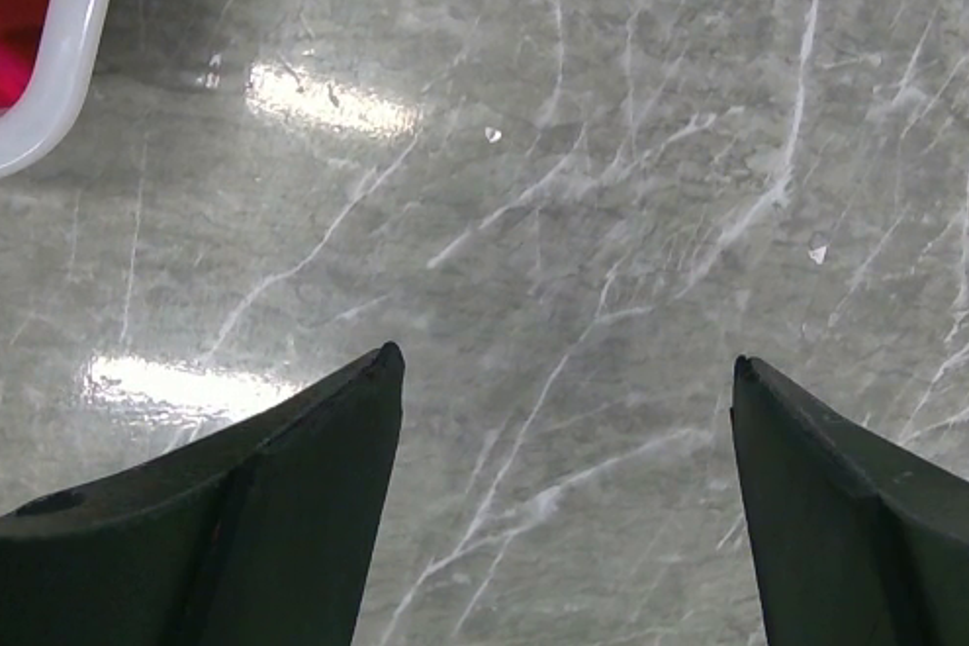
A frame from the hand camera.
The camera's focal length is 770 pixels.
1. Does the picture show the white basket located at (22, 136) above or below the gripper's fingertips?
above
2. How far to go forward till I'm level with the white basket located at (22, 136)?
approximately 0.083 metres
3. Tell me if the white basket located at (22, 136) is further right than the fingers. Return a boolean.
false
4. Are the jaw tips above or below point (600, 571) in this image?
above
